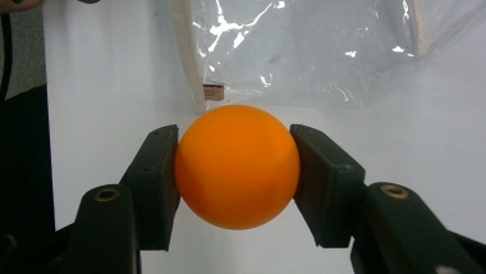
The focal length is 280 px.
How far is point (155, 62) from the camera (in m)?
0.296
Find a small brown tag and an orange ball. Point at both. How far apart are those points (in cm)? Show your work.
Small brown tag: at (214, 91), depth ≈ 23.5 cm
Orange ball: at (235, 156), depth ≈ 8.9 cm
Gap across the image ≈ 5.4 cm
Depth gap = 23.5 - 8.9 = 14.6 cm
Distance = √(gap across the image² + depth gap²) = √(5.4² + 14.6²) = 15.6 cm
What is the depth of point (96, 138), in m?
0.292
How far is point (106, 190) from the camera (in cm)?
7.6
